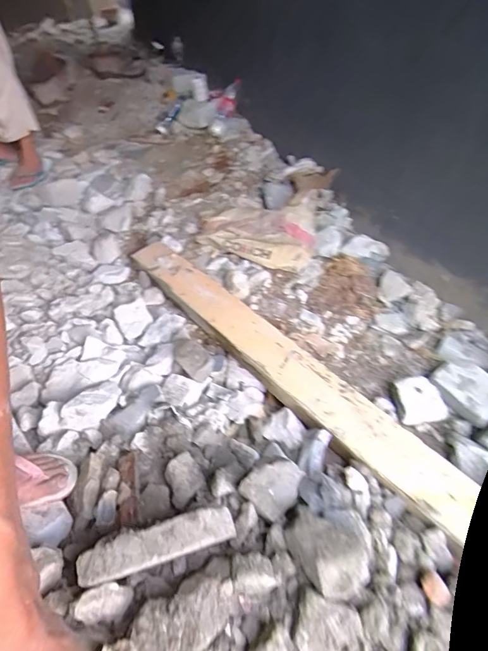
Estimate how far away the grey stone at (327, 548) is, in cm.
61.4
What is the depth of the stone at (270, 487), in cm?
69.8
